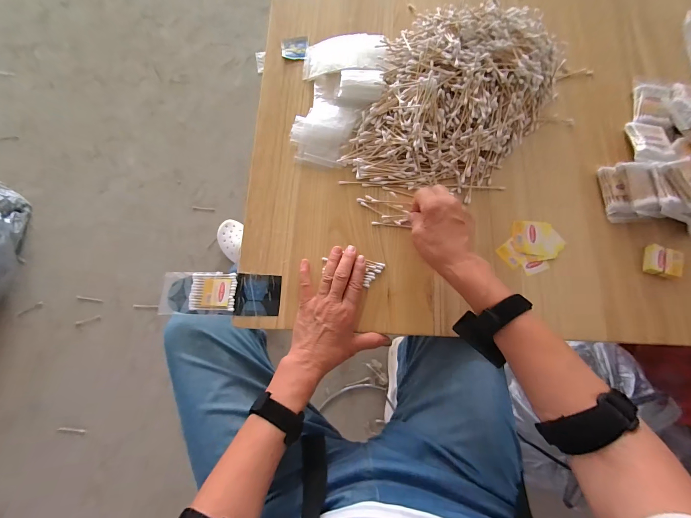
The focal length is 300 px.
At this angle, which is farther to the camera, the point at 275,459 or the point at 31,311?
the point at 31,311

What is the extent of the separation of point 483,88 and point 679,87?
1.226 feet

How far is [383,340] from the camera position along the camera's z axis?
42.4 centimetres

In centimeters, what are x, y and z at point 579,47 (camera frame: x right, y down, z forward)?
(43.6, -39.3, 55.2)

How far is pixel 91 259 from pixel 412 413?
1.124 meters

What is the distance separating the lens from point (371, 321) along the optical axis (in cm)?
43.1

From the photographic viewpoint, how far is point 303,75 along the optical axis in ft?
1.739

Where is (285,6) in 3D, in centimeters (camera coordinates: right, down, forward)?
(-11.5, -47.8, 56.2)

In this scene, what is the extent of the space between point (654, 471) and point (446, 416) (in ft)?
0.702

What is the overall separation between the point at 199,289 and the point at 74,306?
87.2cm

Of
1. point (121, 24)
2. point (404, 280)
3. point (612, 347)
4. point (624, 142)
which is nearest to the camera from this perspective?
point (404, 280)

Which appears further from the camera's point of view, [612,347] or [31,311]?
[31,311]

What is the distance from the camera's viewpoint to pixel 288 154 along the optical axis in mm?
495

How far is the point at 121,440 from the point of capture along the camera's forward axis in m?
0.941

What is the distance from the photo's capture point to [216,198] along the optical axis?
103.8 centimetres

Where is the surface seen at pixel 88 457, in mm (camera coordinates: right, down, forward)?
(-781, 603, 901)

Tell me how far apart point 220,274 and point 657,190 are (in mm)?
654

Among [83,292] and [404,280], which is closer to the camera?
[404,280]

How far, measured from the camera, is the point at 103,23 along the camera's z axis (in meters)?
1.219

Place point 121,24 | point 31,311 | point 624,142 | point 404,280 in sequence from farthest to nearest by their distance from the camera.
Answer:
point 121,24, point 31,311, point 624,142, point 404,280

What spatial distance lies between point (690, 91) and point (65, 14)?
1950mm

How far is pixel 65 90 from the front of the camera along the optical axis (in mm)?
1179

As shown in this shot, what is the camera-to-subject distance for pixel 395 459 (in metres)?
0.373
